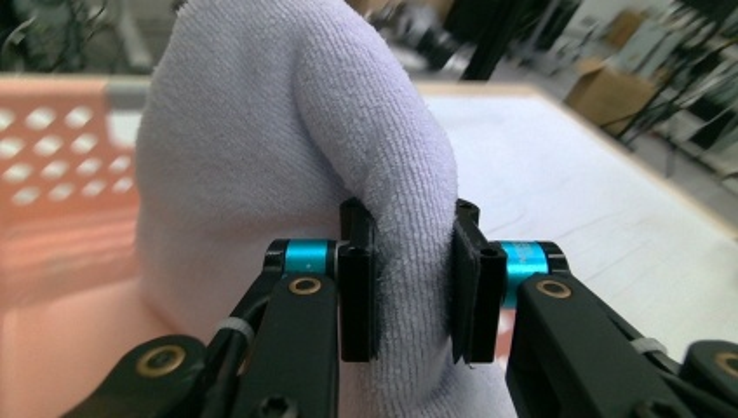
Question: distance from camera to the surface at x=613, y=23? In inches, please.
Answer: The surface at x=613, y=23 is at a depth of 148 inches.

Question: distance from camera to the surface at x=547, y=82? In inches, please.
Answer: The surface at x=547, y=82 is at a depth of 123 inches.

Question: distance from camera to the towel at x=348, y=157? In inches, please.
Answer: The towel at x=348, y=157 is at a depth of 4 inches.

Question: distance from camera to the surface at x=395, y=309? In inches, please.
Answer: The surface at x=395, y=309 is at a depth of 3 inches.

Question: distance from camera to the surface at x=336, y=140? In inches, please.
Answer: The surface at x=336, y=140 is at a depth of 4 inches.

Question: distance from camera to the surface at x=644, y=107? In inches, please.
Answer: The surface at x=644, y=107 is at a depth of 98 inches.

